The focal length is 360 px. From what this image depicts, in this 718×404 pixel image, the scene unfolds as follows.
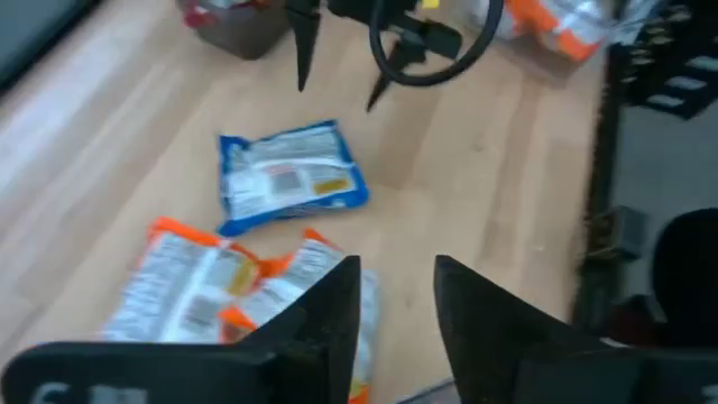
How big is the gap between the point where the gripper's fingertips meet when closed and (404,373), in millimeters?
260

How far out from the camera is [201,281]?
1.079ft

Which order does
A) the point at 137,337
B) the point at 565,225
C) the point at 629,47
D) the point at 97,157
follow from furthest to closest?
the point at 629,47, the point at 97,157, the point at 565,225, the point at 137,337

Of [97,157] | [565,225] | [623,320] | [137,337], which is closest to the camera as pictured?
[137,337]

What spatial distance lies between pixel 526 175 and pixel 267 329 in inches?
16.33

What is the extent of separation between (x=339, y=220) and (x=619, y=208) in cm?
27.4

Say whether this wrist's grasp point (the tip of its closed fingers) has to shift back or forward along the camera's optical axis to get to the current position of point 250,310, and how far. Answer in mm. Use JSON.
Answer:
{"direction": "forward", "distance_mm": 196}

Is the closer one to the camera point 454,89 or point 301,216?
point 301,216

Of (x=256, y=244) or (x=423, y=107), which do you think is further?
(x=423, y=107)

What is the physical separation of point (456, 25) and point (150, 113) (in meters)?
0.435

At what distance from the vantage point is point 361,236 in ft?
1.267

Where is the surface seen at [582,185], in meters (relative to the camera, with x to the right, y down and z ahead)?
(0.253, -0.023, 0.414)

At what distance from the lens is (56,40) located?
51.0 centimetres

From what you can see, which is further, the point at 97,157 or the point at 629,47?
the point at 629,47

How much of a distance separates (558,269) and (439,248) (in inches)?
4.85

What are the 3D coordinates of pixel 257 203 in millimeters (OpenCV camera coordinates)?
(-105, -2, 363)

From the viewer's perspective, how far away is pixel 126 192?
0.409 meters

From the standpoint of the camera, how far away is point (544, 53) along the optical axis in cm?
49.6

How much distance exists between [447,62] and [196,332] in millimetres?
436

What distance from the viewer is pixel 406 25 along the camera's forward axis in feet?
1.043

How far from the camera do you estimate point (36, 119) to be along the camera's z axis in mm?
454

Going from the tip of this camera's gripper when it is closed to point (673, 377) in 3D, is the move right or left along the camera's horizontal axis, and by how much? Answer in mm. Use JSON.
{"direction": "right", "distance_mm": 20}

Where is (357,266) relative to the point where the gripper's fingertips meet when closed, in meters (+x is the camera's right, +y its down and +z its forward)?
(-0.011, -0.003, -0.014)

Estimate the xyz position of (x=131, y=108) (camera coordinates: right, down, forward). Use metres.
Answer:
(-0.295, -0.125, 0.461)

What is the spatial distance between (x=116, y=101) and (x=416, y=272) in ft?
1.433

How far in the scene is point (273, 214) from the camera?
36.8 centimetres

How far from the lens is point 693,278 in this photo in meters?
0.337
